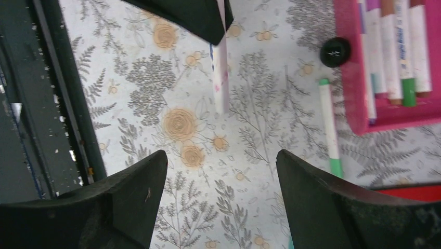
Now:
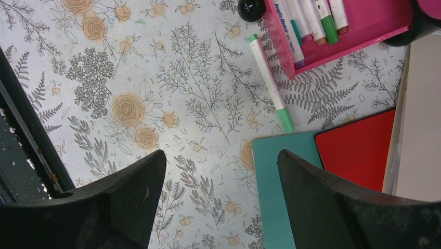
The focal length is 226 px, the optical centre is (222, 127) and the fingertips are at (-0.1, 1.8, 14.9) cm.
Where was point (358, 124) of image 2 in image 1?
[409, 190]
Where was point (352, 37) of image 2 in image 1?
[432, 104]
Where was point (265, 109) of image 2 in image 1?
[318, 154]
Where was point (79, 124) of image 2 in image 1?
[127, 127]
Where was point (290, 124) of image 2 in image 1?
[340, 174]
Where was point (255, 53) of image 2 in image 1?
[324, 97]
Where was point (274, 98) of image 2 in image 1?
[331, 146]
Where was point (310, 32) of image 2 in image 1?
[387, 90]
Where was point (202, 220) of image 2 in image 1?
[227, 247]
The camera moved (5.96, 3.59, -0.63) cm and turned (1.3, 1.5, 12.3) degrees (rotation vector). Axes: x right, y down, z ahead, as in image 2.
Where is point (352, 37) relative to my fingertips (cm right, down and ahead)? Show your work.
Same point in image 1: (432, 104)
Lens distortion: small
Without the rotation = (432, 104) rotated by (-1.3, -1.5, -12.3) degrees = (412, 67)
Parallax in x = 412 - 352 = 60 px
Pixels from centre = 412 - 222 = 190 px
Depth = (focal length * move right - pixels from centre * move ahead) / parallax = (226 * 5.96 - 190 * (-0.63)) / 60 = (1346.96 - (-119.7)) / 60 = 1466.66 / 60 = 24.4 cm
Right of the camera: about 14.2 cm
Down from the camera: about -9.9 cm
Offset = (right, down, depth) - fingertips = (14.2, -9.9, 24.4) - (-0.1, 1.8, 14.9) = (14.3, -11.7, 9.5) cm
If I closed now, would that point be between the fingertips? no
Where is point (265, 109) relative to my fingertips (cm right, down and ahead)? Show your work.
Same point in image 1: (318, 154)
Lens distortion: small
Without the rotation = (318, 154) rotated by (-1.3, -1.5, -12.3) degrees = (315, 139)
Parallax in x = 315 - 265 = 50 px
Pixels from centre = 315 - 222 = 93 px
Depth = (focal length * move right - pixels from centre * move ahead) / parallax = (226 * 5.96 - 93 * (-0.63)) / 50 = (1346.96 - (-58.59)) / 50 = 1405.55 / 50 = 28.1 cm
Right of the camera = (x - centre x) * depth / focal length = (265 - 222) * 28.1 / 226 = 5.3 cm
Down from the camera = (y - centre y) * depth / focal length = (109 - 127) * 28.1 / 226 = -2.2 cm
Offset = (right, down, depth) - fingertips = (5.3, -2.2, 28.1) - (-0.1, 1.8, 14.9) = (5.4, -4.0, 13.2) cm
If I closed now, would that point be between the fingertips? no
